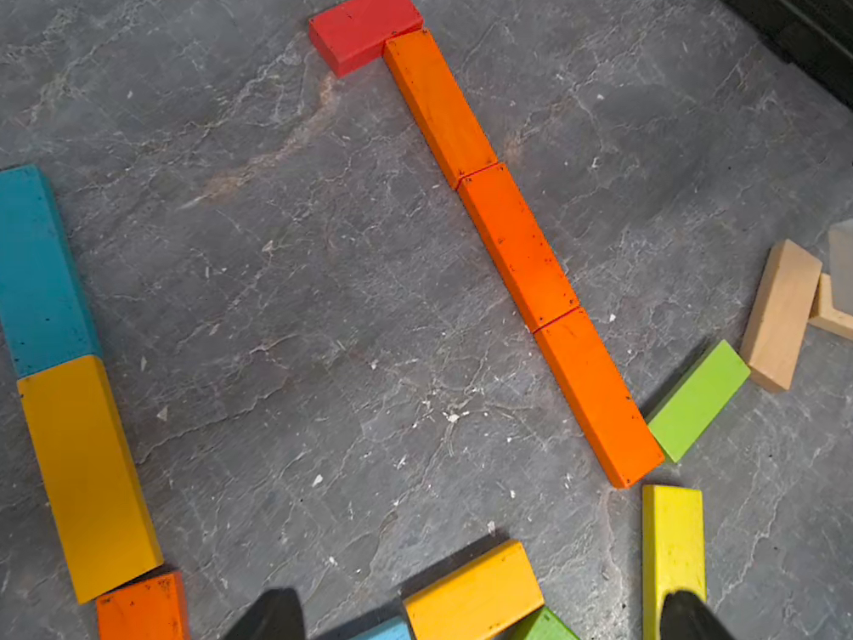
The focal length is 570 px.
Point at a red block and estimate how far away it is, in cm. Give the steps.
Pixel: (353, 31)
Opposite edges: (318, 52), (410, 2)
Span in pixels = √((410 − 318)² + (52 − 2)²) = 105 px
Real span ≈ 6.3 cm
Depth = focal length × real span ÷ span in pixels = 570 × 6.3 ÷ 105 = 34.2 cm
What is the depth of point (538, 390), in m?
0.309
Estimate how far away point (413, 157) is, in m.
0.328
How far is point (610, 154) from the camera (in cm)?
36.4
